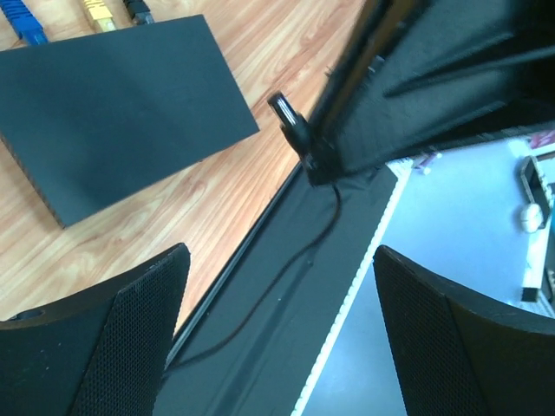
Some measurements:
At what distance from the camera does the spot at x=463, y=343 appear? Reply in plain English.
7.7 centimeters.
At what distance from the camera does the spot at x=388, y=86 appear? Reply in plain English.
9.2 centimeters.
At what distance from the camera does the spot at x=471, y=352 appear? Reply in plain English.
7.4 centimeters.
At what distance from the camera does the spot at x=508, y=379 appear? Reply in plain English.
6.2 centimeters.
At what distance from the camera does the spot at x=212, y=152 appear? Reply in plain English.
25.0 centimeters.
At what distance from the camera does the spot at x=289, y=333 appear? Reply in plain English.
29.9 centimeters.
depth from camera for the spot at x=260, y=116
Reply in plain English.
Around 31.2 centimeters.
